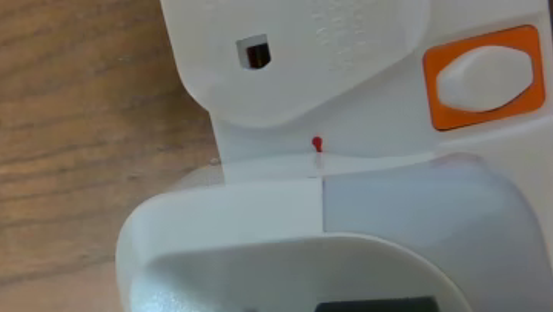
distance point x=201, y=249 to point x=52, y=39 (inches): 4
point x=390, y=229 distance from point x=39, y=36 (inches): 4
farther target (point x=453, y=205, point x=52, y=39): point x=52, y=39
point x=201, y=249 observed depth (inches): 3
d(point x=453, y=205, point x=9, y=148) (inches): 5
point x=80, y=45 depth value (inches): 5
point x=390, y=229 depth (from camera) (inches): 3
